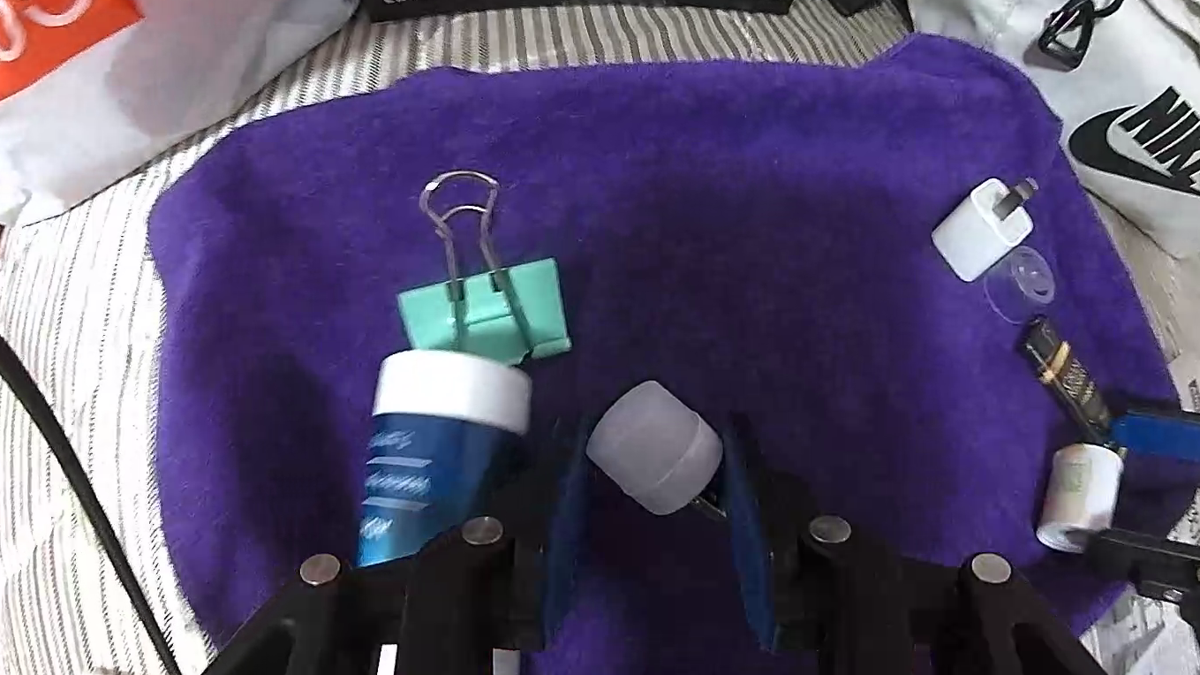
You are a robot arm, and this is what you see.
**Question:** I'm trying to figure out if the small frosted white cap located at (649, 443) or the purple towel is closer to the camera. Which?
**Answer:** The small frosted white cap.

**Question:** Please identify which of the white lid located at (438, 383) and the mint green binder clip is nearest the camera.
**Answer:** The white lid.

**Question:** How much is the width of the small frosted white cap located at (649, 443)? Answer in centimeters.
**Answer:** ~2.7 centimetres.

